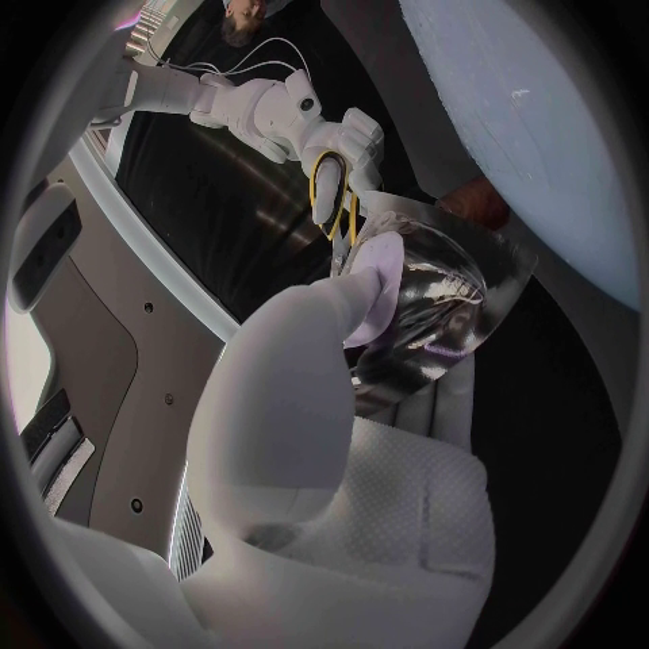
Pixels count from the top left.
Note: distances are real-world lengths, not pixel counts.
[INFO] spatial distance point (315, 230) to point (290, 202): 22 centimetres
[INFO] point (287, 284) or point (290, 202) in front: point (290, 202)
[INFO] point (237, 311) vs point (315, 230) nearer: point (315, 230)
